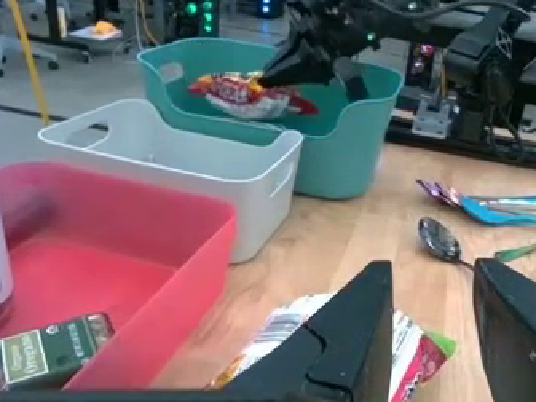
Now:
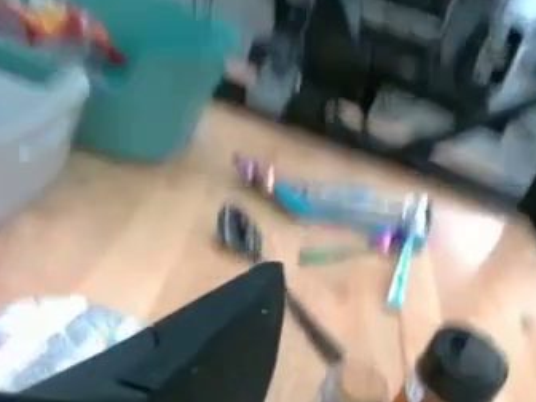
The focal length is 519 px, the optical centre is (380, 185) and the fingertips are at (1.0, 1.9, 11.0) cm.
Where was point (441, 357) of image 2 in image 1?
out of view
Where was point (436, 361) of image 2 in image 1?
out of view
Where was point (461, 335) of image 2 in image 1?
out of view
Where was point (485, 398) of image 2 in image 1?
out of view
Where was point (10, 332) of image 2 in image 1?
[301, 315]
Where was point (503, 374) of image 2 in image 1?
out of view
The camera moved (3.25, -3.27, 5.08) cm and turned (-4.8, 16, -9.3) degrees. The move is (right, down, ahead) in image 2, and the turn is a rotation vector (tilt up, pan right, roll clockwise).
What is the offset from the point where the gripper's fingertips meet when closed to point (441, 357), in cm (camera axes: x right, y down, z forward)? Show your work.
In image 1: out of view, so can't triangulate
Depth by eye ≈ 26.3 cm
Right of the camera = (x - centre x) × depth / focal length = (441 - 380) × 26.3 / 519 = 3.1 cm
Down from the camera = (y - centre y) × depth / focal length = (357 - 185) × 26.3 / 519 = 8.7 cm
Offset = (right, down, depth) - fingertips = (3.1, 8.7, 26.3) - (1.0, 1.9, 11.0) = (2.1, 6.8, 15.3) cm
Between the fingers? no
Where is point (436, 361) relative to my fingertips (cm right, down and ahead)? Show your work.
In image 1: out of view, so can't triangulate
Depth by eye ≈ 26.3 cm
Right of the camera = (x - centre x) × depth / focal length = (436 - 380) × 26.3 / 519 = 2.8 cm
Down from the camera = (y - centre y) × depth / focal length = (361 - 185) × 26.3 / 519 = 8.9 cm
Offset = (right, down, depth) - fingertips = (2.8, 8.9, 26.3) - (1.0, 1.9, 11.0) = (1.8, 7.0, 15.3) cm
Between the fingers? no
